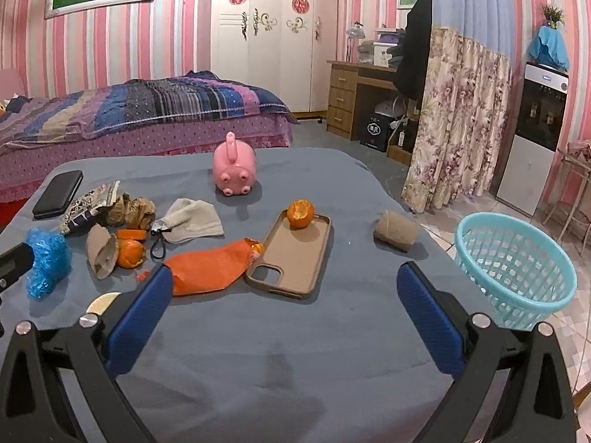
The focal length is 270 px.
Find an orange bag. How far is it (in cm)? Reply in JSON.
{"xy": [213, 269], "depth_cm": 26.8}
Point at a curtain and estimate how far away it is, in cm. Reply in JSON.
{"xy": [454, 133], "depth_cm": 112.5}
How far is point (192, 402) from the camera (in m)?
0.150
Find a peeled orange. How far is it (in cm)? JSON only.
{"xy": [301, 213], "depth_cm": 35.4}
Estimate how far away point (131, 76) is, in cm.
254.1
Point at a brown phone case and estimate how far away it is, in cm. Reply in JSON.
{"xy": [292, 254], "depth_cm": 31.9}
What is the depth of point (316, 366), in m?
0.190
